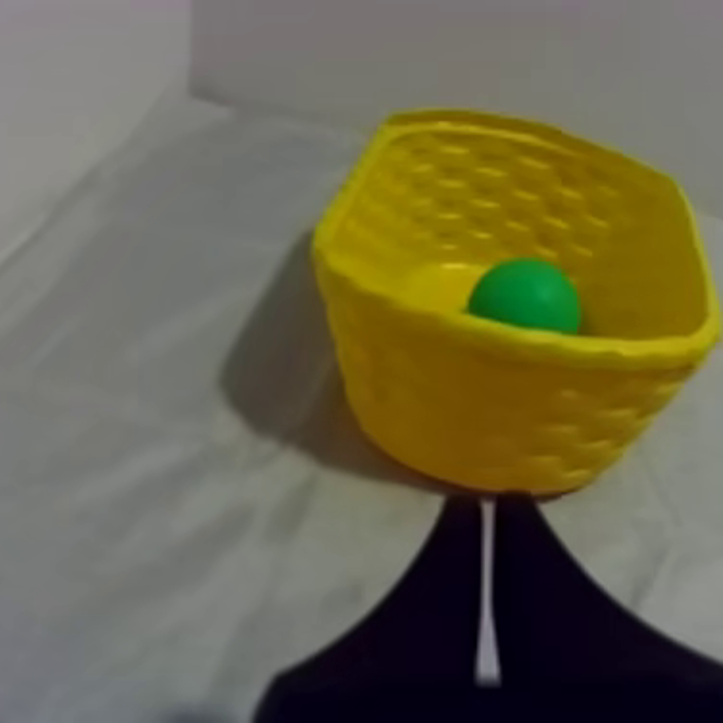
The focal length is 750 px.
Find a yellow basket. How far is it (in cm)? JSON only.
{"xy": [506, 408], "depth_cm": 31.8}
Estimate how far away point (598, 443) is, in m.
0.35
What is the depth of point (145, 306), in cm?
44.0
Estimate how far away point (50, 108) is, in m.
0.47
